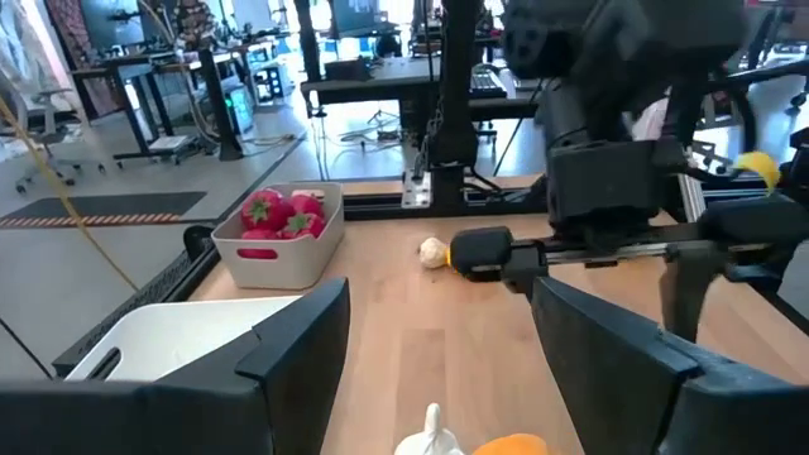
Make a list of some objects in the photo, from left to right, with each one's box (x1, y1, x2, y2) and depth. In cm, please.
black floor mat: [0, 192, 206, 229], 298.0 cm
black desk: [71, 53, 174, 159], 359.4 cm
black desk: [158, 44, 252, 161], 385.8 cm
gray plastic basket: [212, 183, 344, 289], 53.0 cm
black desk: [301, 57, 538, 121], 119.6 cm

